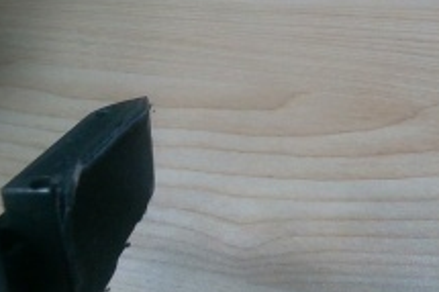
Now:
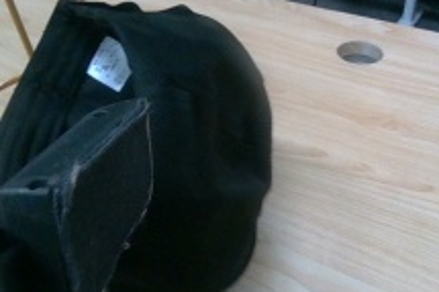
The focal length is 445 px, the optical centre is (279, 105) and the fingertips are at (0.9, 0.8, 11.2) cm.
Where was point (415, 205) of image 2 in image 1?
out of view
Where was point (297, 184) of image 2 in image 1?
[60, 2]
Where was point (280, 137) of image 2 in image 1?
out of view
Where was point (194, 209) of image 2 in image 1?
out of view
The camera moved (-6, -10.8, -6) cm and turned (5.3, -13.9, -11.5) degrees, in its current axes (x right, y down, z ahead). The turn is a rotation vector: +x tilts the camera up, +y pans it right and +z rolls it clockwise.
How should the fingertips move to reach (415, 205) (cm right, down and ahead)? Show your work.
Match in image 1: out of view, so can't triangulate
Depth ~ 31.1 cm
Right of the camera = (x - centre x) * depth / focal length = (415 - 279) * 31.1 / 445 = 9.5 cm
Down from the camera = (y - centre y) * depth / focal length = (205 - 105) * 31.1 / 445 = 7.0 cm
Offset = (right, down, depth) - fingertips = (9.5, 7.0, 31.1) - (0.9, 0.8, 11.2) = (8.6, 6.2, 19.9) cm
Between the fingers? no
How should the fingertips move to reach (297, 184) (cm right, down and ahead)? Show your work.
Match in image 1: (60, 2)
Lens distortion: small
Corrected for the turn = (60, 2) rotated by (-5.3, 13.9, 11.5) degrees = (202, 23)
Parallax in y = 23 - 184 = -161 px
Pixels from centre = 23 - 105 = -82 px
Depth = (focal length * move down - pixels from centre * move ahead) / parallax = (445 * (-10.8) - (-82) * (-6)) / (-161) = (-4806 - 492) / (-161) = -5298 / (-161) = 32.9 cm
Right of the camera = (x - centre x) * depth / focal length = (297 - 279) * 32.9 / 445 = 1.3 cm
Down from the camera = (y - centre y) * depth / focal length = (184 - 105) * 32.9 / 445 = 5.8 cm
Offset = (right, down, depth) - fingertips = (1.3, 5.8, 32.9) - (0.9, 0.8, 11.2) = (0.4, 5.0, 21.7) cm
Between the fingers? no
